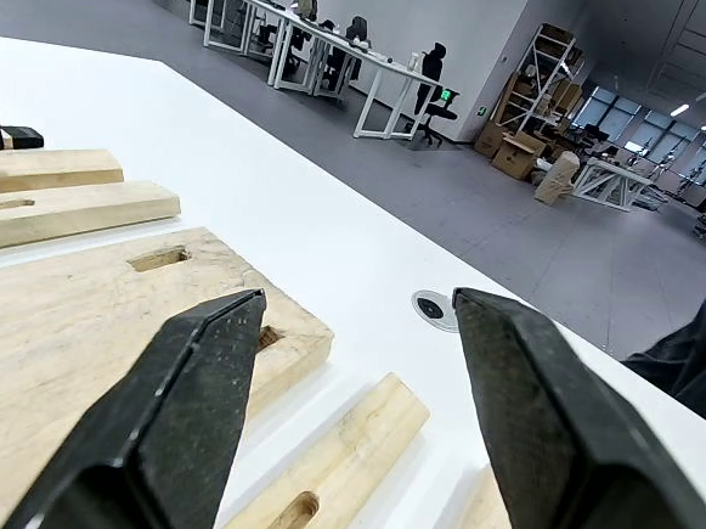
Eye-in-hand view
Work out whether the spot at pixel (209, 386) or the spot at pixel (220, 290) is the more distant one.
spot at pixel (220, 290)
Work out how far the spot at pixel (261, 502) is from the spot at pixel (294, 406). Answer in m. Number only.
0.069
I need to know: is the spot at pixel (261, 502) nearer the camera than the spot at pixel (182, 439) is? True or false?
False.
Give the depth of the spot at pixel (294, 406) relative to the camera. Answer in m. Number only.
0.215
